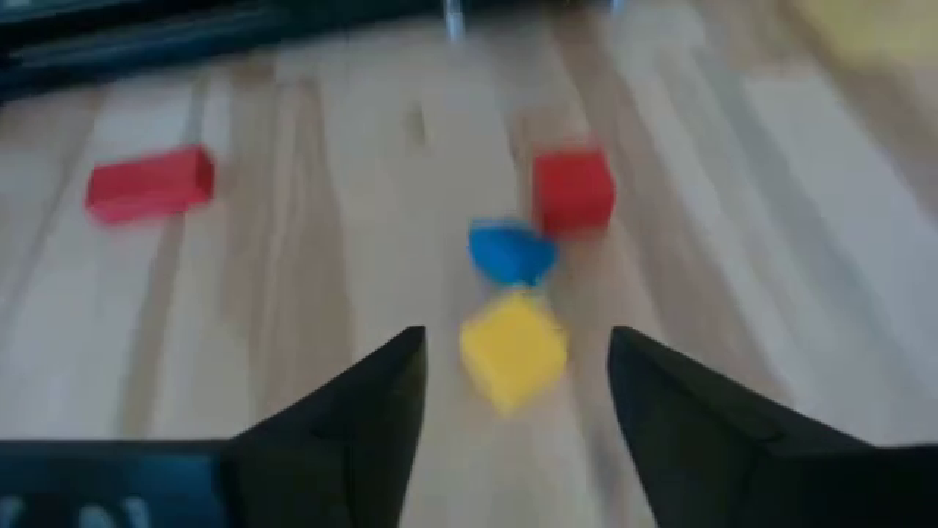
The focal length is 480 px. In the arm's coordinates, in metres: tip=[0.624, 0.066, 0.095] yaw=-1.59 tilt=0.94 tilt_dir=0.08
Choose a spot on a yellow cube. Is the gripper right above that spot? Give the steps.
Yellow cube: at (512, 349)
Spot straight below the gripper: (530, 438)
Offset right in the picture ≈ -0.004 m
Offset up in the picture ≈ 0.024 m
Picture right, in the arm's axes = (cos(yaw), sin(yaw)) = (cos(-1.59), sin(-1.59)) = (-0.019, -1.000)
Picture up, in the arm's axes = (-sin(yaw), cos(yaw)) = (1.000, -0.019)
Move = offset right × picture right + offset up × picture up = -0.004 × (-0.019, -1.000) + 0.024 × (1.000, -0.019) = (0.024, 0.004) m
New position = tip + move = (0.624, 0.066) + (0.024, 0.004) = (0.648, 0.070) m
Length of the move = √(0.024² + 0.004²) = 0.024 m
Lined up (within 0.02 m)? 0.024 ≥ 0.02, so no
